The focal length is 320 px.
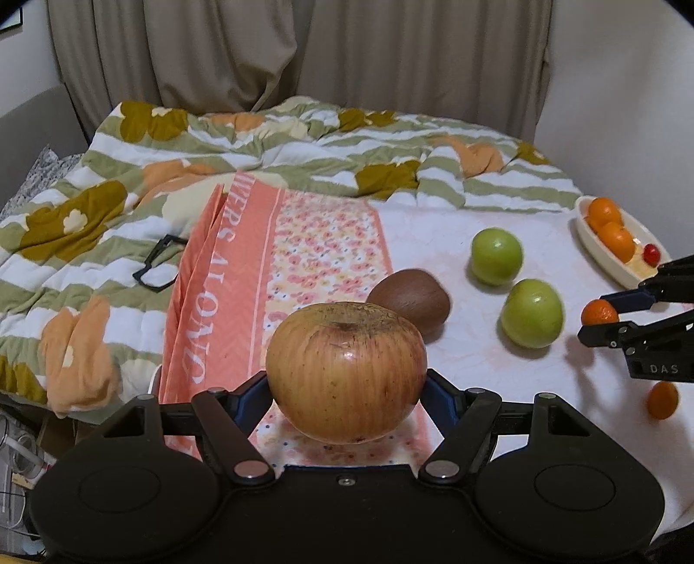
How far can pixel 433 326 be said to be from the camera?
230mm

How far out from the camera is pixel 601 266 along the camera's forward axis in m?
0.309

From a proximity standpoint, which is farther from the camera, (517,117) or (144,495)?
(517,117)

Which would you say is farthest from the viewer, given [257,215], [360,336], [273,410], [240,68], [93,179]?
[240,68]

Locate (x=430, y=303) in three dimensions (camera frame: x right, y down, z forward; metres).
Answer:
(0.059, 0.001, 0.225)

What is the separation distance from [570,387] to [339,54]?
1.387 meters

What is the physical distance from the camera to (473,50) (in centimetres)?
101.9

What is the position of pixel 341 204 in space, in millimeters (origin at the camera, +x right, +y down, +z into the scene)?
(-7, -118, 376)

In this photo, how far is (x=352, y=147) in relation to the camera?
879 mm

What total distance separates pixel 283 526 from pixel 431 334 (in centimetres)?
21.7

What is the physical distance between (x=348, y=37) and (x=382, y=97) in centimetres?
32.4

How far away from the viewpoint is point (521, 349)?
0.239m

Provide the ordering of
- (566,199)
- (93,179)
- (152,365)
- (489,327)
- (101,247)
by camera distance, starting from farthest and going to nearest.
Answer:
1. (566,199)
2. (93,179)
3. (101,247)
4. (152,365)
5. (489,327)

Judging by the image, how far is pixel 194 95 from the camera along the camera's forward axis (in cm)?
100.2

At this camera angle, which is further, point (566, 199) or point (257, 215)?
point (566, 199)

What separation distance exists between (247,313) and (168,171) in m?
0.681

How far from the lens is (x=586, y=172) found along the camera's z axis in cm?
93.5

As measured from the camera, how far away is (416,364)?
124 millimetres

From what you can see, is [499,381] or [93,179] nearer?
[499,381]

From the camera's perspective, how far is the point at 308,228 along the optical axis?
32.6cm

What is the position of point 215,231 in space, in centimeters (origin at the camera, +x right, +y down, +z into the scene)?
(-13.3, -7.2, 30.4)

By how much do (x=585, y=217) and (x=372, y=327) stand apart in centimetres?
44.2

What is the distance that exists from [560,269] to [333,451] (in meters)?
0.307
